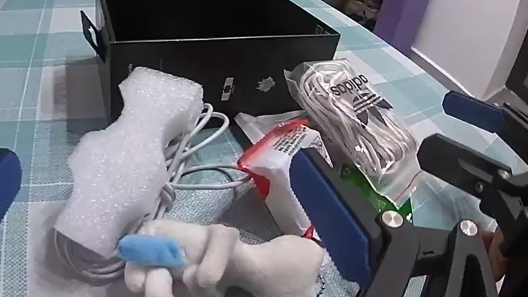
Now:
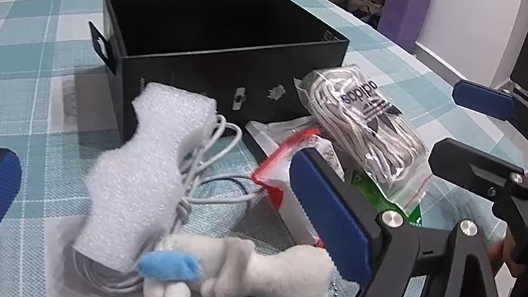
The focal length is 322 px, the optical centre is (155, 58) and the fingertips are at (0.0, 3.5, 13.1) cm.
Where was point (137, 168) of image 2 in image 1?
[120, 149]
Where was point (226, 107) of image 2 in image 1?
[214, 98]
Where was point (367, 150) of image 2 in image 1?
[356, 142]
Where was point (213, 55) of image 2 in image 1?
[201, 43]
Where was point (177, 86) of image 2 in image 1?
[164, 71]
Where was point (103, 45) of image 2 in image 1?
[94, 34]
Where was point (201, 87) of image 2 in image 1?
[189, 74]
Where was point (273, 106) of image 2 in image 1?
[263, 99]
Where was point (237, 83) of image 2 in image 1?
[225, 74]
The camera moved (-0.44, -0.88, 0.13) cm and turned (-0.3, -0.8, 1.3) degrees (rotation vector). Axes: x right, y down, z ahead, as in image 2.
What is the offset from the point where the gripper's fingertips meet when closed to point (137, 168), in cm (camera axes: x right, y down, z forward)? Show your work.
In image 1: (120, 149)
Lens distortion: too large to triangulate
Depth by eye ≈ 13.3 cm
Right of the camera ≈ -0.8 cm
Down from the camera ≈ 4.8 cm
From the fingertips = (right, down, depth) − fingertips = (-0.8, 4.8, 13.3) − (0.0, 3.5, 13.1) = (-0.8, 1.3, 0.2) cm
Would closing now pinch that exact spot? maybe
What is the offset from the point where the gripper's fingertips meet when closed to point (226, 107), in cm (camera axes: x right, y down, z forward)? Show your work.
In image 1: (214, 98)
Lens distortion: too large to triangulate
Depth by eye ≈ 21.5 cm
Right of the camera = (x − centre x) × depth ÷ focal length = (226 − 155) × 21.5 ÷ 322 = 4.7 cm
Down from the camera = (y − centre y) × depth ÷ focal length = (107 − 58) × 21.5 ÷ 322 = 3.3 cm
From the fingertips = (right, down, depth) − fingertips = (4.7, 3.3, 21.5) − (0.0, 3.5, 13.1) = (4.7, -0.2, 8.4) cm
Would closing now pinch that exact spot? no
